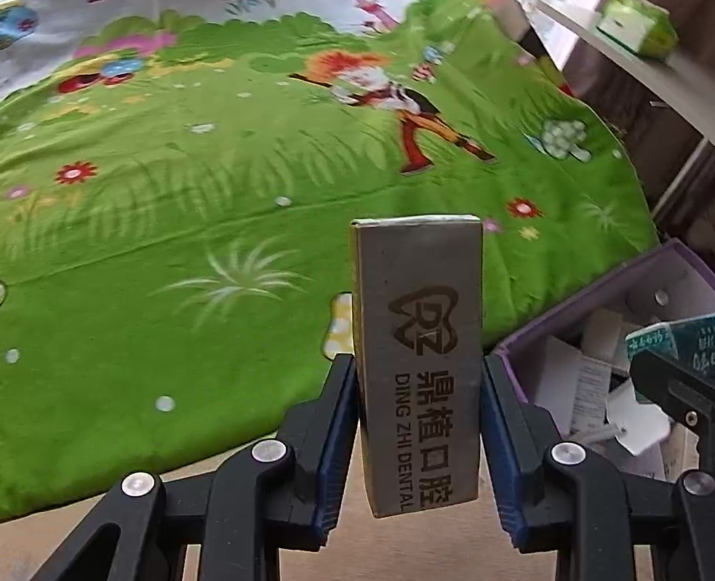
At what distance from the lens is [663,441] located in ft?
1.142

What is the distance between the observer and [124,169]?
33.1cm

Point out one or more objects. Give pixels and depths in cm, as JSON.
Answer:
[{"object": "slim grey dental box", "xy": [419, 357], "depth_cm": 10.3}, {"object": "purple box", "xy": [576, 310], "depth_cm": 34.2}, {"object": "teal box", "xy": [692, 339], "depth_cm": 13.7}]

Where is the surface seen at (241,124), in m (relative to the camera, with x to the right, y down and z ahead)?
(-0.113, -0.152, 0.392)

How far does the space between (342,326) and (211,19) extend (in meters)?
0.497

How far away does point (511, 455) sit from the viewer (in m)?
0.079

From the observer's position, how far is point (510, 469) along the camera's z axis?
0.076 meters

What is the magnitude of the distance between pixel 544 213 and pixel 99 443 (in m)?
0.397

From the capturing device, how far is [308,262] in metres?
0.307

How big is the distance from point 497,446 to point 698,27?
4.359 feet

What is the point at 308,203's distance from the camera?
343 mm

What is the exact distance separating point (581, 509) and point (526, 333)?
246 millimetres

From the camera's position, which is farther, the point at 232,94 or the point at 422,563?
the point at 232,94

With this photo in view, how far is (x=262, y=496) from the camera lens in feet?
0.242

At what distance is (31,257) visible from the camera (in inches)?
10.39

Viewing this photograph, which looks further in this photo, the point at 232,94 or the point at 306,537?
the point at 232,94

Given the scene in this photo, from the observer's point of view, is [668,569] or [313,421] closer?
[668,569]

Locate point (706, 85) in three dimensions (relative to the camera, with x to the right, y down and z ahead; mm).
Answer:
(677, -394, 611)
